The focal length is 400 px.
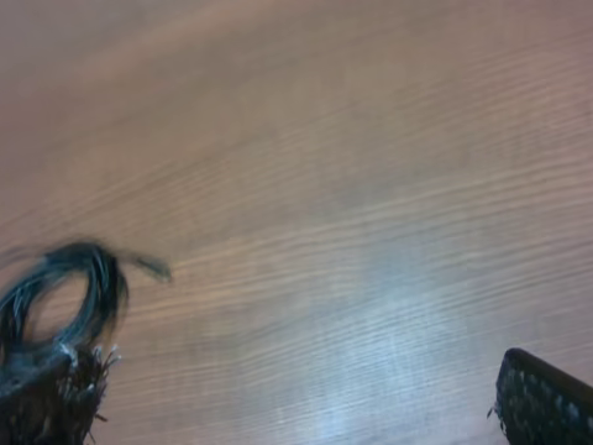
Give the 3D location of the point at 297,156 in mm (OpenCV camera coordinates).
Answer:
(1, -61, 372)

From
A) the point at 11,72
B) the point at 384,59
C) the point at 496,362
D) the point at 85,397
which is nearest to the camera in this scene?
the point at 85,397

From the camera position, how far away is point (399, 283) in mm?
292

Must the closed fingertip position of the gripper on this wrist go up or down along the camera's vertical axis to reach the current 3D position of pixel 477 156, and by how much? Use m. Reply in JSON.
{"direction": "up", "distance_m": 0.088}

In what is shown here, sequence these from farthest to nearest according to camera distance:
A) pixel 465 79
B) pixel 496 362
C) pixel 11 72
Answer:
pixel 11 72 > pixel 465 79 > pixel 496 362

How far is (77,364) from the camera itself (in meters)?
0.085

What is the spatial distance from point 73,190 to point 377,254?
33.5 cm

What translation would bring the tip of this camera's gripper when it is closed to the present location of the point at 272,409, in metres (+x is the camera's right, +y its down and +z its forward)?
(-0.018, 0.095, 0.181)

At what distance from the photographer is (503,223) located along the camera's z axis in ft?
0.952

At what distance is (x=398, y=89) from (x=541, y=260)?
0.198 m

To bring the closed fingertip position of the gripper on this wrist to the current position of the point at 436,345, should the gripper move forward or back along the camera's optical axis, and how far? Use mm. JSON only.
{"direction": "forward", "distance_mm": 171}

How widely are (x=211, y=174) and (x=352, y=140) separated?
13.9 cm

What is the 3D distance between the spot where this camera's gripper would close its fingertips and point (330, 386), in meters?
0.195

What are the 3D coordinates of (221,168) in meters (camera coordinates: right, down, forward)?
(-0.072, -0.052, 0.392)

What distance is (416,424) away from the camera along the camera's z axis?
9.76 inches

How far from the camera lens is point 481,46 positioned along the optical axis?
0.373 metres

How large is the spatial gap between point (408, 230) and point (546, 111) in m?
0.154

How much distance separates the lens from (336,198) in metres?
0.340

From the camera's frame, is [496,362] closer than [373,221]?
Yes

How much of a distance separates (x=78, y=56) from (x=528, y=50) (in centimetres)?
56.4

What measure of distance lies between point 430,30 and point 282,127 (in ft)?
0.595

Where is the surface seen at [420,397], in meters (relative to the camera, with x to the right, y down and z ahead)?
(0.080, 0.112, 0.255)

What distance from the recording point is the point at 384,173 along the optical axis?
0.337 metres

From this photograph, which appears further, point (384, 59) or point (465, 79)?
point (384, 59)

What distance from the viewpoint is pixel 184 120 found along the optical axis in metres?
0.439

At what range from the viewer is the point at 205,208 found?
37.4 centimetres
